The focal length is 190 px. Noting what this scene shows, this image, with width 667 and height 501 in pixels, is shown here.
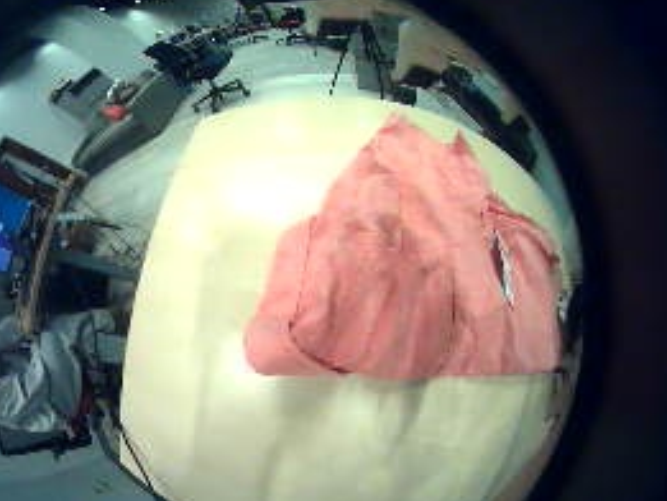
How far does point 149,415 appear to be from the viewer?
10.8cm

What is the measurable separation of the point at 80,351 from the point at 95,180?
3764 millimetres

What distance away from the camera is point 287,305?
0.11m

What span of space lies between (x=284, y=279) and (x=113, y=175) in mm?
3511

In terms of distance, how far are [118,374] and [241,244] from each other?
153.9 cm

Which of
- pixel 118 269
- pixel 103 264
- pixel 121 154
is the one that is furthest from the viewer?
pixel 121 154

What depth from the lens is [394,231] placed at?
6.03 inches

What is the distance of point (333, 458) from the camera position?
5.17 inches

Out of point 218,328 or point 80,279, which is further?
point 80,279

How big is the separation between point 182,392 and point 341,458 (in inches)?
8.11

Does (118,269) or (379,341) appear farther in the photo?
(118,269)

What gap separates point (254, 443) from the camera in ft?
0.41

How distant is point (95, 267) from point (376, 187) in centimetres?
113.4

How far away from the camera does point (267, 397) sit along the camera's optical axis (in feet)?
0.49

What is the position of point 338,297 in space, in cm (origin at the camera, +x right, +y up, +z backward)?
(0.4, -2.7, -11.4)

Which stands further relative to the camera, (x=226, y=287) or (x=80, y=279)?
(x=80, y=279)

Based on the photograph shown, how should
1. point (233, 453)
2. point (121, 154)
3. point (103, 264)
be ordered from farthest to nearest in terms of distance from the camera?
point (121, 154) → point (103, 264) → point (233, 453)

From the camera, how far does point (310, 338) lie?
0.327 feet

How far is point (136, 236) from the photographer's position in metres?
1.07

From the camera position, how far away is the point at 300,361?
0.10m

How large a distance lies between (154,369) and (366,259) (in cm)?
28.6

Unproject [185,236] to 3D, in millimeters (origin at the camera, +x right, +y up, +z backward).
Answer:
(-202, 32, -221)

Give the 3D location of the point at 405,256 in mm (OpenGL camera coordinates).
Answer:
(56, -3, -159)
